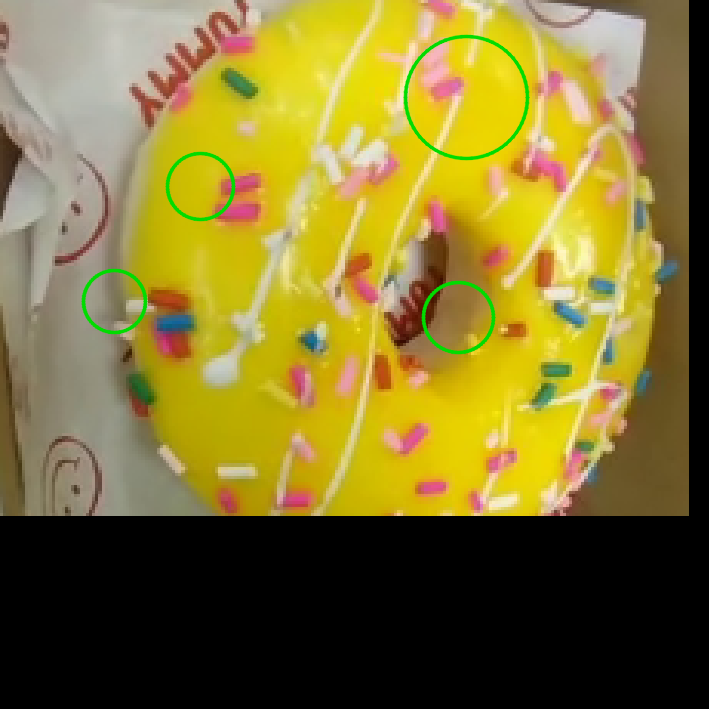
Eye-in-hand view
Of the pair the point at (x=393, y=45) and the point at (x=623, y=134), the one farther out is the point at (x=623, y=134).
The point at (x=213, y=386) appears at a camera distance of 0.113 m.
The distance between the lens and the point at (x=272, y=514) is 0.119 m.
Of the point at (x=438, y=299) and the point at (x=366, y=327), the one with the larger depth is the point at (x=438, y=299).
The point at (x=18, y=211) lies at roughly 0.120 m from the camera.
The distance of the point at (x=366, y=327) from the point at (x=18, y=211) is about 0.051 m.
